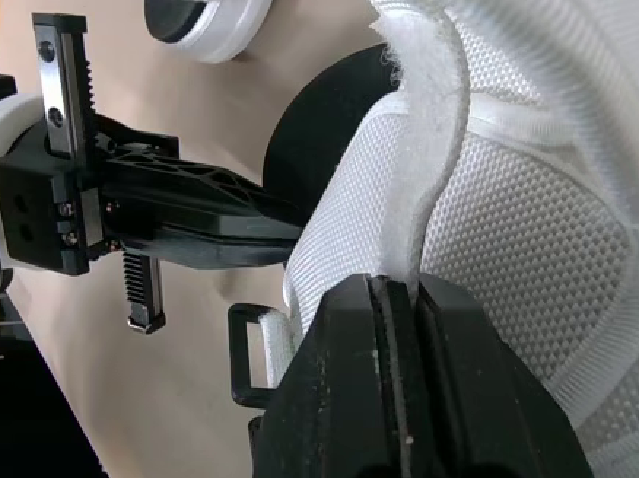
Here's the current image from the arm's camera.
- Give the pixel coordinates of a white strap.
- <434, 161>
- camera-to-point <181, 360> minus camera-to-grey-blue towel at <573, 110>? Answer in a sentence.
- I can't answer that: there isn't a grey-blue towel in the photo.
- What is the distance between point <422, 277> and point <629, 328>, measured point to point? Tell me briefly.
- ~1.2 inches
